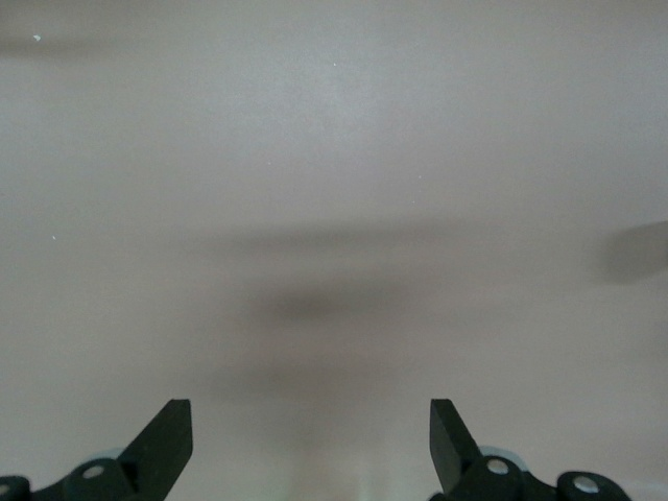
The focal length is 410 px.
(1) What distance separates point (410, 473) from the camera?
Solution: 66.4 cm
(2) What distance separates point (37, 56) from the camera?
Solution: 48.5 cm
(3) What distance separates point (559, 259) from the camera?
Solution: 56.5 cm
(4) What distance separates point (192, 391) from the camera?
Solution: 61.5 cm
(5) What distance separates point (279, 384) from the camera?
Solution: 61.4 cm
